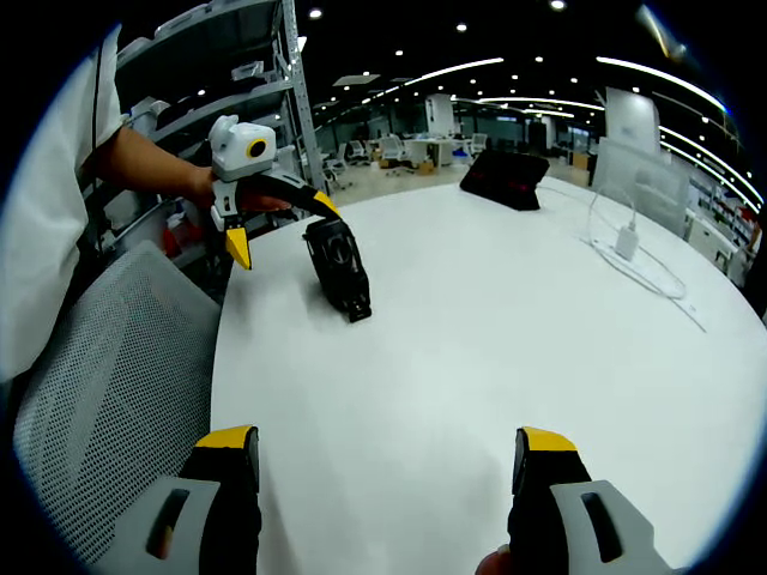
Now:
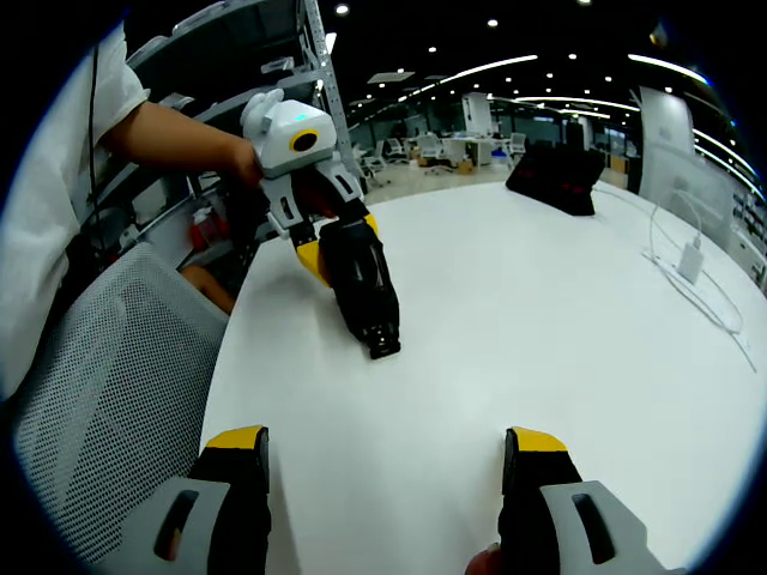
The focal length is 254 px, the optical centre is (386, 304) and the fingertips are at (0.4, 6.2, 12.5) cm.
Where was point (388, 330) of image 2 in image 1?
[361, 299]
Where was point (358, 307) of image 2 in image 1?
[339, 284]
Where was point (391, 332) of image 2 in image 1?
[365, 303]
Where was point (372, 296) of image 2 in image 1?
[349, 275]
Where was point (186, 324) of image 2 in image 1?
[185, 313]
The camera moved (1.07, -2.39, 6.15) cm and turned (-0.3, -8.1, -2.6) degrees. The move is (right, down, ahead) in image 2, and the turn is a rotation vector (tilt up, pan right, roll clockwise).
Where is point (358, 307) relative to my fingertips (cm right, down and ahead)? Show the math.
In image 1: (339, 284)
Lens distortion: small
Without the rotation = (339, 284) rotated by (0.3, 8.1, 2.6) degrees = (376, 282)
Parallax in y = 282 - 307 = -25 px
Pixels from centre = 282 - 304 = -22 px
Depth = (focal length · move down - pixels from centre · move ahead) / parallax = (254 · (-2.39) - (-22) · 6.15) / (-25) = (-607.06 - (-135.3)) / (-25) = -471.76 / (-25) = 18.9 cm
Right of the camera = (x - centre x) · depth / focal length = (358 - 386) · 18.9 / 254 = -2.1 cm
Down from the camera = (y - centre y) · depth / focal length = (307 - 304) · 18.9 / 254 = 0.2 cm
Offset = (right, down, depth) - fingertips = (-2.1, 0.2, 18.9) - (0.4, 6.2, 12.5) = (-2.5, -6.0, 6.4) cm
Is that point where the fingertips would close? no
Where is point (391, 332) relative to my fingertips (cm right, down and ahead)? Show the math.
In image 1: (365, 303)
Lens distortion: small
Without the rotation = (365, 303) rotated by (0.3, 8.1, 2.6) degrees = (401, 302)
Parallax in y = 302 - 332 = -30 px
Pixels from centre = 302 - 304 = -2 px
Depth = (focal length · move down - pixels from centre · move ahead) / parallax = (254 · (-2.39) - (-2) · 6.15) / (-30) = (-607.06 - (-12.3)) / (-30) = -594.76 / (-30) = 19.8 cm
Right of the camera = (x - centre x) · depth / focal length = (391 - 386) · 19.8 / 254 = 0.4 cm
Down from the camera = (y - centre y) · depth / focal length = (332 - 304) · 19.8 / 254 = 2.2 cm
Offset = (right, down, depth) - fingertips = (0.4, 2.2, 19.8) - (0.4, 6.2, 12.5) = (0.0, -4.0, 7.3) cm
Is that point where the fingertips would close? no
